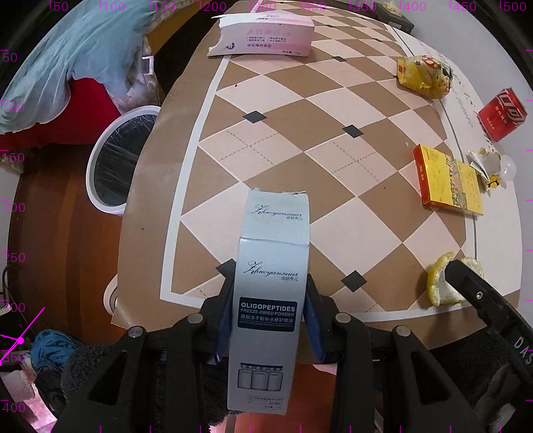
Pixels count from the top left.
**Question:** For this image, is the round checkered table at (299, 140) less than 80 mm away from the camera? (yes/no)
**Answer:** no

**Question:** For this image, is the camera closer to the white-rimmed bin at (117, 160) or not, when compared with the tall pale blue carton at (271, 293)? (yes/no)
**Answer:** no

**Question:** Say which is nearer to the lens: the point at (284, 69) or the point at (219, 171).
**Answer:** the point at (219, 171)

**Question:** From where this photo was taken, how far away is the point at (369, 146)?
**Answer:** 147 mm

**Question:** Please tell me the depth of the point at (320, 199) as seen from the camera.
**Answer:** 138 mm

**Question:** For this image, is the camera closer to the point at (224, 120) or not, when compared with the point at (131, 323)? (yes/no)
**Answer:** no

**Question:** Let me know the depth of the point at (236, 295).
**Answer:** 93 mm

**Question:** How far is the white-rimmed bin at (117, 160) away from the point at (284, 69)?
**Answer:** 476 mm

